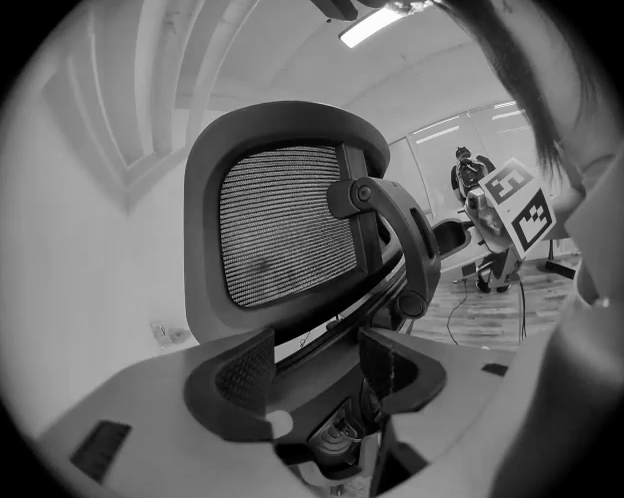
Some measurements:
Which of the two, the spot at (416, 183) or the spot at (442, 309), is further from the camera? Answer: the spot at (416, 183)
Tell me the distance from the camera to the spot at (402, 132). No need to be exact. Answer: 6 feet
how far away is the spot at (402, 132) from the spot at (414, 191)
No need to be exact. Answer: 3 feet
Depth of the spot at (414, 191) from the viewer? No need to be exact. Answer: 7 feet
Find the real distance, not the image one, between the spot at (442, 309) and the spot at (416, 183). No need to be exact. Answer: 6 feet
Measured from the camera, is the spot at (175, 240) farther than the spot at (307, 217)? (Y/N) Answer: Y
